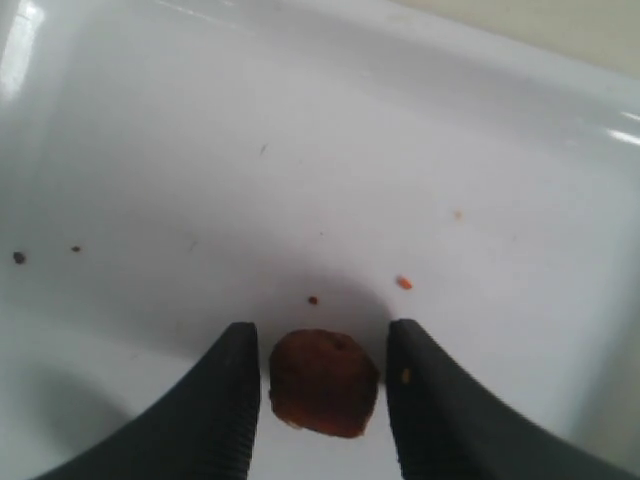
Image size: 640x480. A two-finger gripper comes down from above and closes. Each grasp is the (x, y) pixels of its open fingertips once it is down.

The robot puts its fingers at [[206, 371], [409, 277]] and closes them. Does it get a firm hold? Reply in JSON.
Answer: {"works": false, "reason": "slips"}

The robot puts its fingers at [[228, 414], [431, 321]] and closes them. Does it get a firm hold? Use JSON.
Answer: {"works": true}

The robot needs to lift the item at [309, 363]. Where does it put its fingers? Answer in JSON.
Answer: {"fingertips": [[312, 453], [338, 285]]}

